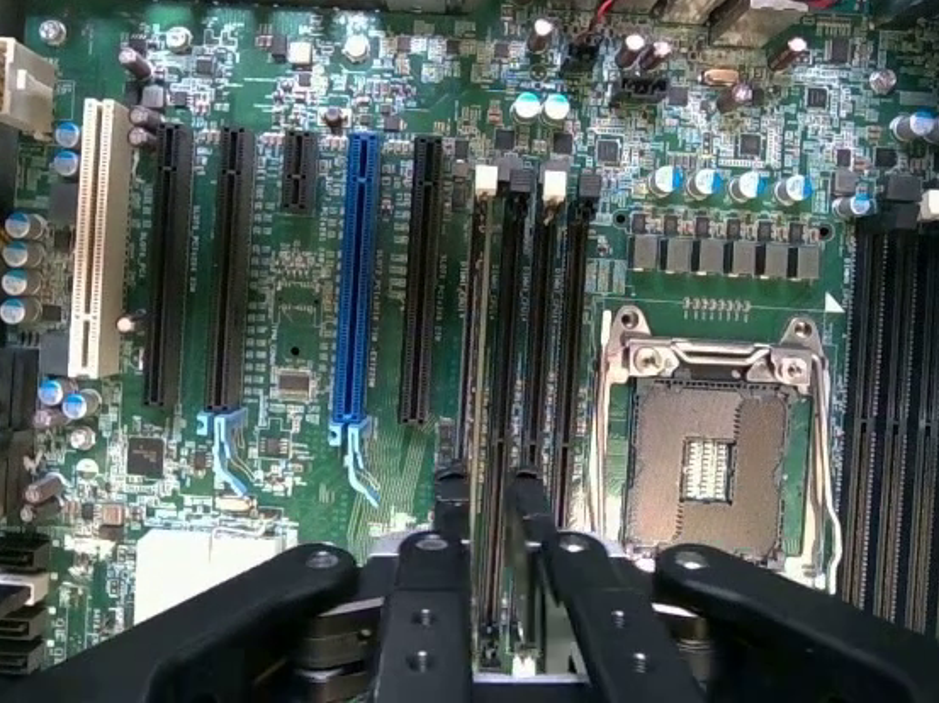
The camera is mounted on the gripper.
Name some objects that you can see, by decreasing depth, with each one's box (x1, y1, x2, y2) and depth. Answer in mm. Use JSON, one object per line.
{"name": "black memory slot", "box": [453, 202, 491, 462], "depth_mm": 214}
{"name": "black memory slot", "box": [520, 207, 559, 467], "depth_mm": 212}
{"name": "black memory slot", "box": [841, 231, 886, 606], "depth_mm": 212}
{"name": "black expansion slot", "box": [144, 124, 194, 409], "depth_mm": 212}
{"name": "black expansion slot", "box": [399, 136, 443, 425], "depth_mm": 212}
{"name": "black expansion slot", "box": [280, 131, 319, 216], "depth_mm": 209}
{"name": "black expansion slot", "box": [205, 127, 256, 413], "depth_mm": 208}
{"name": "blue expansion slot", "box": [329, 132, 380, 506], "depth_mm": 206}
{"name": "black expansion slot", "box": [550, 172, 601, 528], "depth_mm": 203}
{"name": "white PCI slot", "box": [68, 98, 132, 379], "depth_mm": 202}
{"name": "black expansion slot", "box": [479, 168, 535, 630], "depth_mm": 197}

